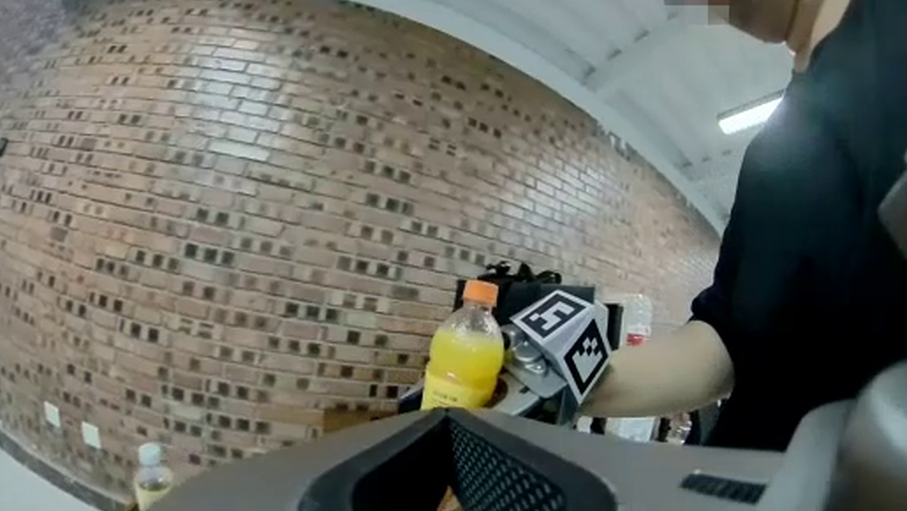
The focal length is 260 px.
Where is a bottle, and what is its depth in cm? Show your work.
Position in the image: (462, 360)
Opposite edges: (432, 341), (502, 352)
Size in pixels = sqrt((502 - 432)^2 + (352 - 341)^2) = 71 px
Real size ≈ 5.7 cm
Depth = focal length * real size / size in pixels = 260 * 5.7 / 71 = 20.9 cm
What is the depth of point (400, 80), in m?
1.021
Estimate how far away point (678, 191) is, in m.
2.040
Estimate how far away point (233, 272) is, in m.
0.759
